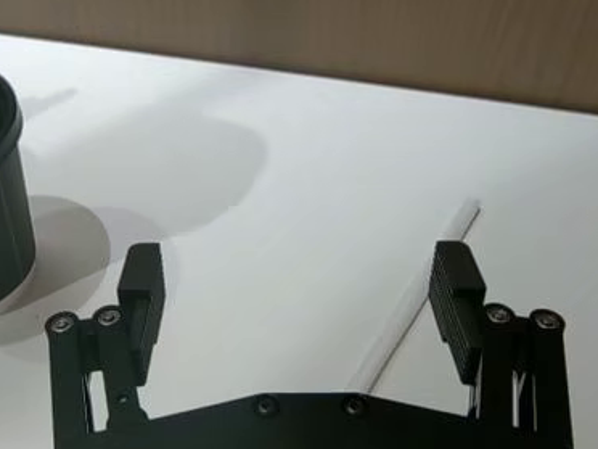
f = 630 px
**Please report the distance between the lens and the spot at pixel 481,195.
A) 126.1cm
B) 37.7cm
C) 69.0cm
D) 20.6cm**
B) 37.7cm

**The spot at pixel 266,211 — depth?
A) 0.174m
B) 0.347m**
B) 0.347m

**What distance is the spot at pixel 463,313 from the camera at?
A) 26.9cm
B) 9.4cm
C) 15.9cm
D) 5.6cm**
C) 15.9cm

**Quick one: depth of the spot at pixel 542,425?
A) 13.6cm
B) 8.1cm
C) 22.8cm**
A) 13.6cm

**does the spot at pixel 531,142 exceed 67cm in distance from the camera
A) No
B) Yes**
A) No

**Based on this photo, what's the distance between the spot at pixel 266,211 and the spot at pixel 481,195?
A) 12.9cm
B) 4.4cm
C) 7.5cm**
A) 12.9cm

